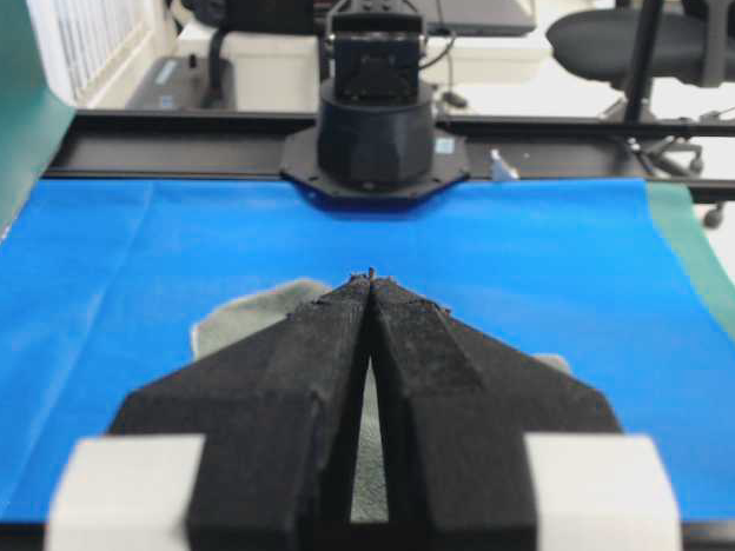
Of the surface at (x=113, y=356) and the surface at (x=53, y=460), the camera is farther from the surface at (x=113, y=356).
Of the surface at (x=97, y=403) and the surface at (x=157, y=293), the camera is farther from the surface at (x=157, y=293).
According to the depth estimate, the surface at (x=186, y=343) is 22.6in from the camera.
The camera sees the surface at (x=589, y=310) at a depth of 24.4in.
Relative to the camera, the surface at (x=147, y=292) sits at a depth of 24.9in.
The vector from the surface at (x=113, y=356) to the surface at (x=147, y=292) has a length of 3.5in.
